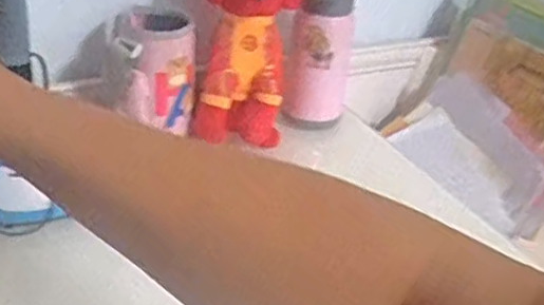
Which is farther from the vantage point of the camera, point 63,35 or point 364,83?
point 364,83

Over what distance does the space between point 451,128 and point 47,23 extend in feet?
1.827

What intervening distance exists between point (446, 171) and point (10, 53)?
580 mm

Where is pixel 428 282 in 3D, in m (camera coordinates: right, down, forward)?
(0.066, 0.055, 0.301)

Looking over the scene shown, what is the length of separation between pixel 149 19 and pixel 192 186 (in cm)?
49.8

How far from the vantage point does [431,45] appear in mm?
1059

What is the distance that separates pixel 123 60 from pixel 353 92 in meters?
0.443

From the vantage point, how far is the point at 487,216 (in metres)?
0.914

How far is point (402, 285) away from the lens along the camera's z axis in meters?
0.306

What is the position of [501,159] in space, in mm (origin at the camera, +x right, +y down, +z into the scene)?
(295, 9, 912)

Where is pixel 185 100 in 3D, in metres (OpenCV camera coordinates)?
(-0.098, -0.059, 0.776)

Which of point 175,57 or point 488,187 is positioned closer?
point 175,57

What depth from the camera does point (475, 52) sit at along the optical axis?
991 millimetres

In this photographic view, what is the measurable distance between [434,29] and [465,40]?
215 mm

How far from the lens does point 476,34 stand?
0.988m

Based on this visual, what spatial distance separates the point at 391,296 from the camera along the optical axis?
0.308 meters

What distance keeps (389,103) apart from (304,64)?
0.245m

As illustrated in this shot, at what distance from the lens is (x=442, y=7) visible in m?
1.148

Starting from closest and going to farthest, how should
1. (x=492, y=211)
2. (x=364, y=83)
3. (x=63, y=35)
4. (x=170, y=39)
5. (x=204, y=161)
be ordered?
(x=204, y=161)
(x=170, y=39)
(x=63, y=35)
(x=492, y=211)
(x=364, y=83)

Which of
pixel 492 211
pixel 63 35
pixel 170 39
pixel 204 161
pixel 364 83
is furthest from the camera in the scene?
pixel 364 83

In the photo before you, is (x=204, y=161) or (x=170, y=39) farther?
(x=170, y=39)

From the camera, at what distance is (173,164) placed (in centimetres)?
33.0

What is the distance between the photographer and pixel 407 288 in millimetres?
304
